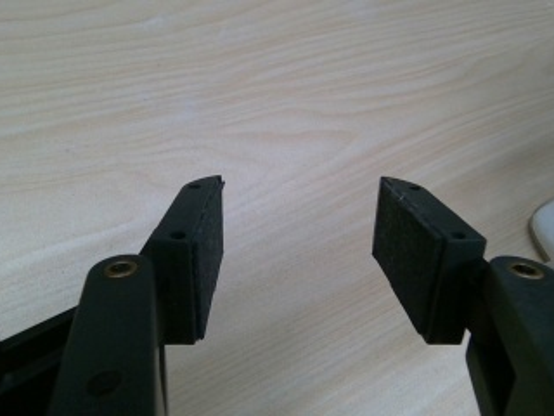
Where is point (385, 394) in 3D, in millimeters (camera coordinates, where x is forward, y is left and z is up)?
(155, -45, -77)

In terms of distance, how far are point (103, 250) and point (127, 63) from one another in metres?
0.110

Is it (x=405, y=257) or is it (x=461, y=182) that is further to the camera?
(x=461, y=182)

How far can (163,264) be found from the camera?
81 millimetres

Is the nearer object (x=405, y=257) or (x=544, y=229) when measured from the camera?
(x=405, y=257)

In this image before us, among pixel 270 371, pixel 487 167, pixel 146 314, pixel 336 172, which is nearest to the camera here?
pixel 146 314

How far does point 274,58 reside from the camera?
0.234 metres

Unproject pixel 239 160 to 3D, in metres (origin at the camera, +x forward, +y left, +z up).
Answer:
(0.193, 0.019, 0.024)

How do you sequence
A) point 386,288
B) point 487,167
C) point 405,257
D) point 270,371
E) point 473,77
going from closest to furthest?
1. point 405,257
2. point 270,371
3. point 386,288
4. point 487,167
5. point 473,77

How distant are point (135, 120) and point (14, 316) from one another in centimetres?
10.2

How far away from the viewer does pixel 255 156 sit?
196 mm

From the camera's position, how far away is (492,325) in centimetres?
7.2

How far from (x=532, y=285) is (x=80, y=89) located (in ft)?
0.675

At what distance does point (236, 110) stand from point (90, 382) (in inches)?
6.90

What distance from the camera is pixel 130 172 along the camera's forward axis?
17.6cm

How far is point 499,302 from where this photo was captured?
0.068 metres

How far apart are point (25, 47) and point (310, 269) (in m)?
0.187

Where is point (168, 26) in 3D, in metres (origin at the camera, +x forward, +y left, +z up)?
(0.226, 0.066, 0.110)

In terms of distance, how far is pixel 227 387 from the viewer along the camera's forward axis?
14.3cm

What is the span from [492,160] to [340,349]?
0.161 metres

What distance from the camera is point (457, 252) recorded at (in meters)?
0.078

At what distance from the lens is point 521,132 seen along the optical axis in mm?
256
